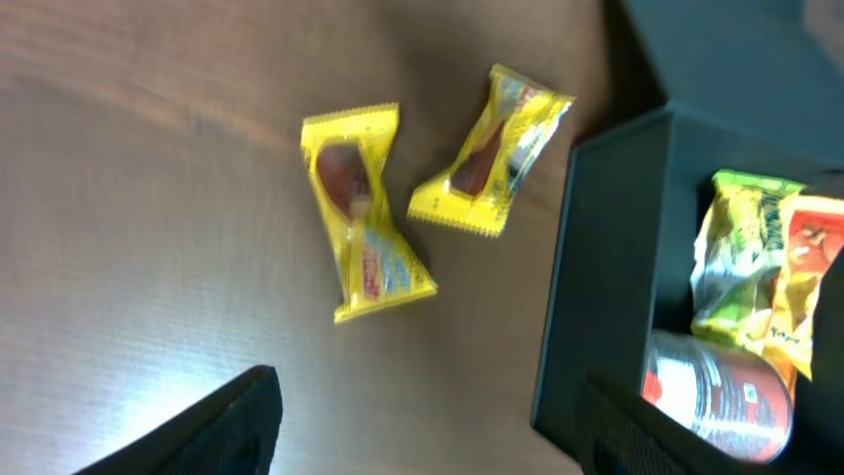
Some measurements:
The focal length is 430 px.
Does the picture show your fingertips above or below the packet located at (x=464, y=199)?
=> below
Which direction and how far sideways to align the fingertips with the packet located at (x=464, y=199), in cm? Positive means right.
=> 2.2
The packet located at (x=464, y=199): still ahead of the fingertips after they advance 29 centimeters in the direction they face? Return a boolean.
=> false
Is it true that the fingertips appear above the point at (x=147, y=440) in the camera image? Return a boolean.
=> true
